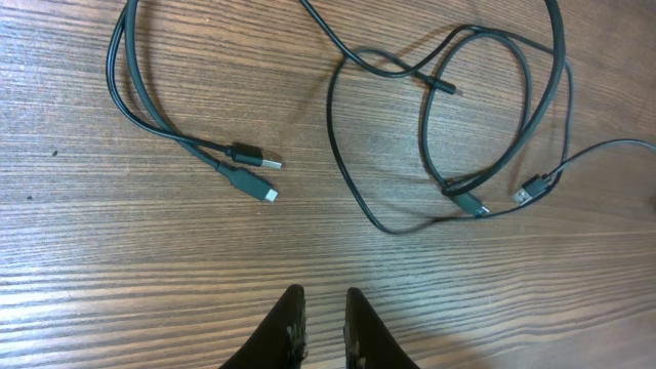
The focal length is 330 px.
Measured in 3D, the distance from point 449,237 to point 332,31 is 19.4cm.
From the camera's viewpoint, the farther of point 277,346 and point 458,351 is point 458,351.
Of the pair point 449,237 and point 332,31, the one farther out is point 449,237.
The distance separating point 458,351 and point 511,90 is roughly 26.0cm.
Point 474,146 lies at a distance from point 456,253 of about 9.8cm.
